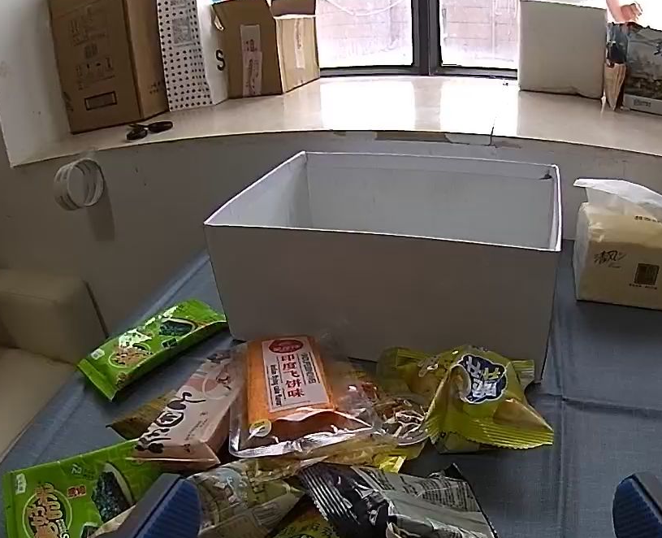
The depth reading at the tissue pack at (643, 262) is 413 millimeters.
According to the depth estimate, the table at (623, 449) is 294 millimeters from the camera.
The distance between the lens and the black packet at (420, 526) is 210 millimeters.
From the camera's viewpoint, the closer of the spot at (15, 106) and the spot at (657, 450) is the spot at (657, 450).
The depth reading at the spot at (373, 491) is 232 millimeters.
